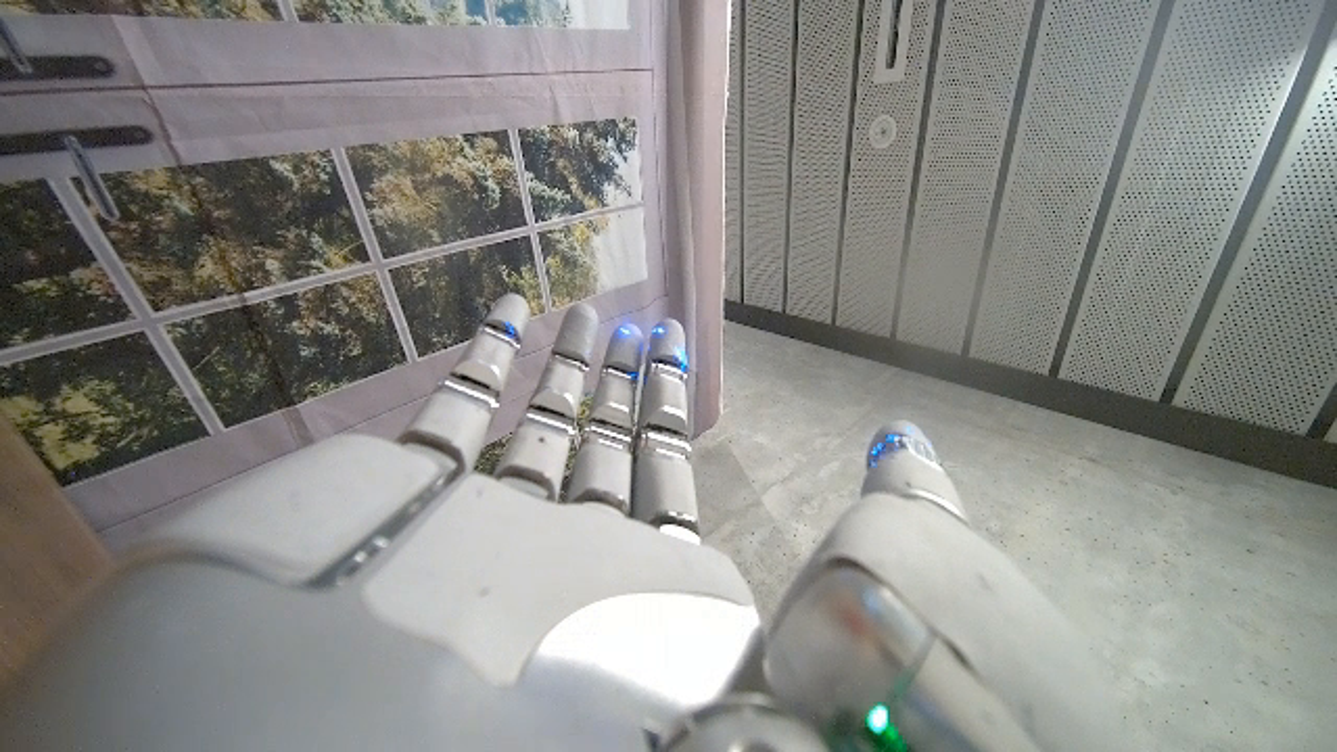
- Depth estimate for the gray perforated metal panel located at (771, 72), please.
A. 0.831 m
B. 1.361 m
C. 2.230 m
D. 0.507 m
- B
